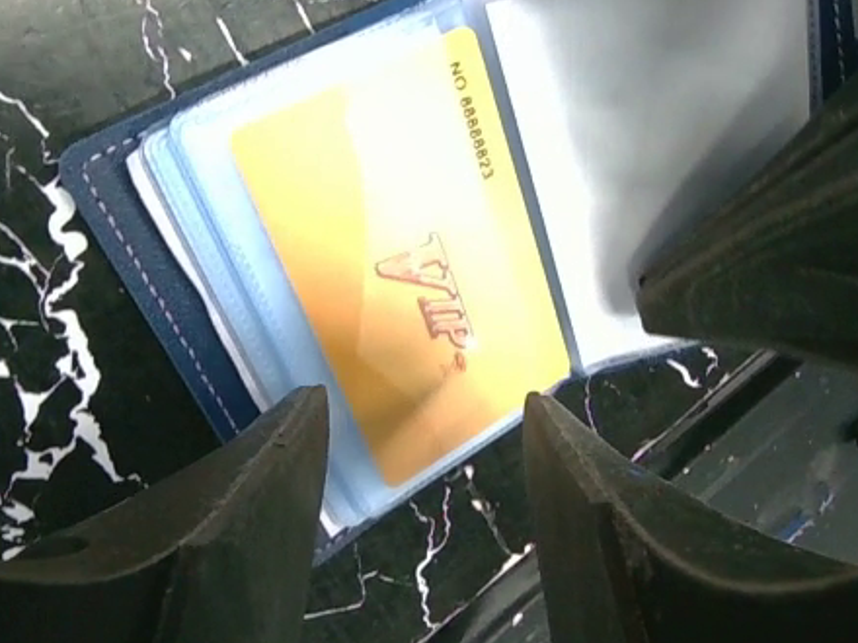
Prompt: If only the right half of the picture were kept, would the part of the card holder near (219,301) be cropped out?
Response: yes

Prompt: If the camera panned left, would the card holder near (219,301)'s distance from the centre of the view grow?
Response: no

